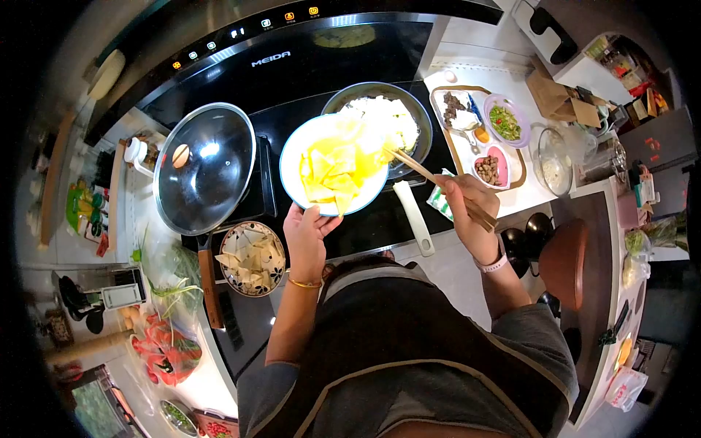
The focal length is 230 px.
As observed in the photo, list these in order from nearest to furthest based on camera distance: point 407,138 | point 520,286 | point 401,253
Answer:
point 520,286, point 407,138, point 401,253

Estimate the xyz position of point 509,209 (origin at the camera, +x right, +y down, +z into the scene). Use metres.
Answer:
(0.486, -0.026, 0.609)

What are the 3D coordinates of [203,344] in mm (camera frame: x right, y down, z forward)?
(-506, 412, 512)

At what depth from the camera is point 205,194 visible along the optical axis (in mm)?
510

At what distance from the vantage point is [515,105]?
58.9 cm

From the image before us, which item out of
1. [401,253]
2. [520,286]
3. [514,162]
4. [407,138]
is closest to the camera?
[520,286]

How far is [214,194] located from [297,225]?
34.6 centimetres

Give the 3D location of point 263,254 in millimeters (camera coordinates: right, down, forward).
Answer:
(-252, 99, 554)

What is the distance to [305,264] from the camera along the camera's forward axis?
1.073ft

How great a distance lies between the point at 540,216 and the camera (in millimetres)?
1284

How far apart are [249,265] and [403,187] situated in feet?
1.449

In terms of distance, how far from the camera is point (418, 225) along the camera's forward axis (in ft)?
1.498

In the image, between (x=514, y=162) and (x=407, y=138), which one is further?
(x=514, y=162)

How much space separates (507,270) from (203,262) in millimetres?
607

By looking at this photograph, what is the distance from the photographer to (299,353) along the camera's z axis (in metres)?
0.316

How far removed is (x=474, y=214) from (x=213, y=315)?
0.527 meters

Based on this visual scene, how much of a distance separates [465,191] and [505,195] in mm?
481

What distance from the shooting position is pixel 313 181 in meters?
0.395

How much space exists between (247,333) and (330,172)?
851 mm

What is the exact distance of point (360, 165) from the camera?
0.406 metres

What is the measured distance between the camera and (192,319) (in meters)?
0.497
